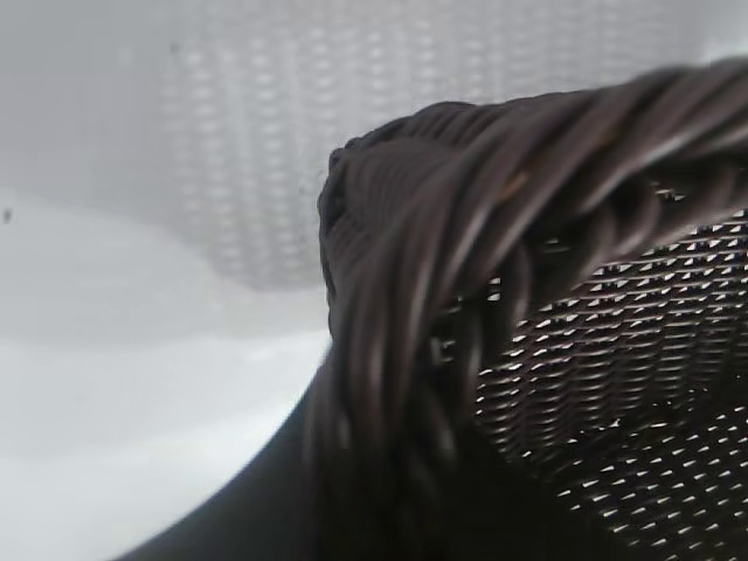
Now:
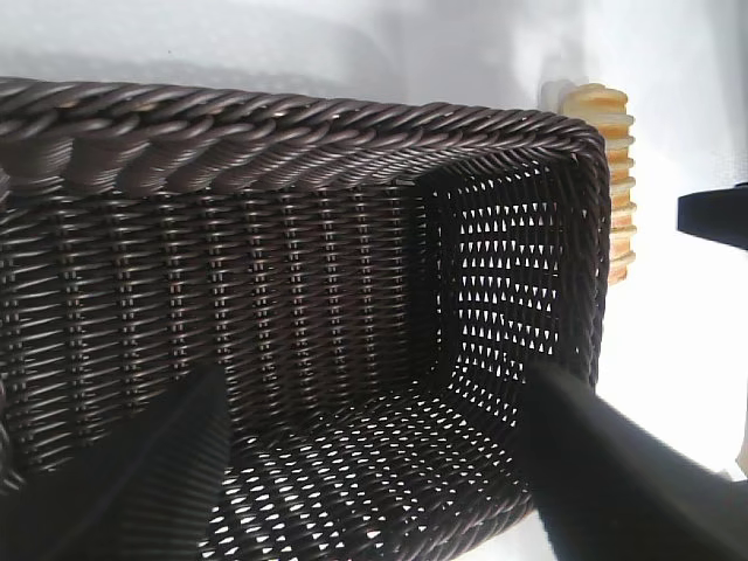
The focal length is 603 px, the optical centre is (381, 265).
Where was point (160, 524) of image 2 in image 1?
on the gripper
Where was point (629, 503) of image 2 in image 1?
on the gripper
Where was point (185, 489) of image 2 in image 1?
on the gripper
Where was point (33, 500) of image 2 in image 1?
on the gripper
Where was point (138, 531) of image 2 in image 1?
on the gripper
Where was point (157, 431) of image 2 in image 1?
on the gripper
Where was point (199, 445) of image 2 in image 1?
on the gripper
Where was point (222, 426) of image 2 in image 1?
on the gripper
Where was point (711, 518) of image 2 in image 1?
on the gripper
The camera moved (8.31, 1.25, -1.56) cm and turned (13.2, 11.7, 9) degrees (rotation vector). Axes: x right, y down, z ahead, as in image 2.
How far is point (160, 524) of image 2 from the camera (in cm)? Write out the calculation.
In image 1: it moves with the camera, so can't triangulate
Depth by eye ≈ 8.3 cm
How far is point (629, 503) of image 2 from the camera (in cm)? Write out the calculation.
In image 1: it moves with the camera, so can't triangulate
Depth by eye ≈ 8.0 cm
